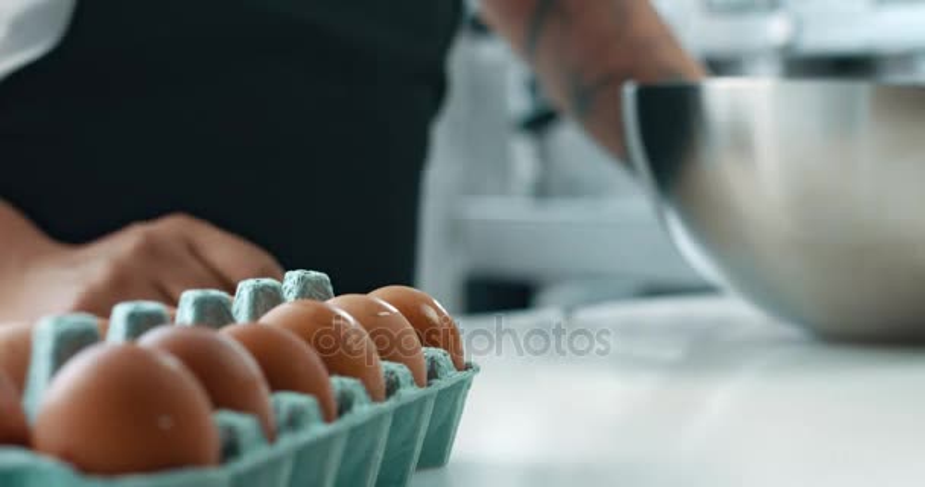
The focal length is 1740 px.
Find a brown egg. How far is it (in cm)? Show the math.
Location: (127, 413)
Opposite edges: (40, 405), (213, 422)
Apparent span = sqrt((213 - 40)**2 + (422 - 405)**2) = 174 px
Physical span ~ 4.4 cm
Distance = focal length * physical span / apparent span = 1740 * 4.4 / 174 = 44.0 cm
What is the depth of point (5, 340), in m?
0.505
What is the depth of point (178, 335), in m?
0.471
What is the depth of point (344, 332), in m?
0.519
